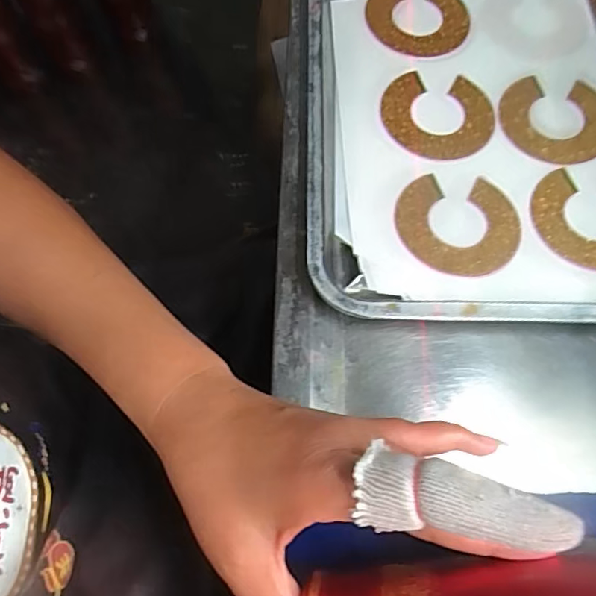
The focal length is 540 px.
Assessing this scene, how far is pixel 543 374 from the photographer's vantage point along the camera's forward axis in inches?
13.36

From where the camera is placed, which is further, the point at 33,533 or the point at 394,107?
the point at 394,107

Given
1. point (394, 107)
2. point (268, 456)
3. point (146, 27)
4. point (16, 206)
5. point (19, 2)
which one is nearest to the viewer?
point (268, 456)

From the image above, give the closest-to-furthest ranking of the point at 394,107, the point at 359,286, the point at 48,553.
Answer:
the point at 48,553, the point at 359,286, the point at 394,107

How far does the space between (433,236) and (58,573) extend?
0.291 metres

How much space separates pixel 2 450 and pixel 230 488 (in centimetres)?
11.2

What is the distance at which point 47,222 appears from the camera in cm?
29.2

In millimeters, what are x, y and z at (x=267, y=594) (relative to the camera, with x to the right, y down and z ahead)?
(-12, 116, 204)

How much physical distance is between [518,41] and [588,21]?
0.221 feet

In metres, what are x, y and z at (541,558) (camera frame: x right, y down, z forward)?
(0.094, 0.101, 0.202)

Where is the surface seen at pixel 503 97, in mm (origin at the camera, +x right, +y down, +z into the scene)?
(159, -153, 427)

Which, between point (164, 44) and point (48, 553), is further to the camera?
point (164, 44)

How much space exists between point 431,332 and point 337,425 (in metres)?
0.148

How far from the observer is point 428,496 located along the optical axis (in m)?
0.173

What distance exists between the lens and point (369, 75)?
43.4cm

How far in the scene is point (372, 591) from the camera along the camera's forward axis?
20.8cm

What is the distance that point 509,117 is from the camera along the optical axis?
421mm

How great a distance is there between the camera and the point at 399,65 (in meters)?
0.439

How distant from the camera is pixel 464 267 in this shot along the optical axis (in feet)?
1.182

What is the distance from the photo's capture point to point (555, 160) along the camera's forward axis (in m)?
0.404

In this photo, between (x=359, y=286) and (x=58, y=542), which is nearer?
(x=58, y=542)

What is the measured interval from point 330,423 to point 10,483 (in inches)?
5.98

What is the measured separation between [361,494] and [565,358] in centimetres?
22.3
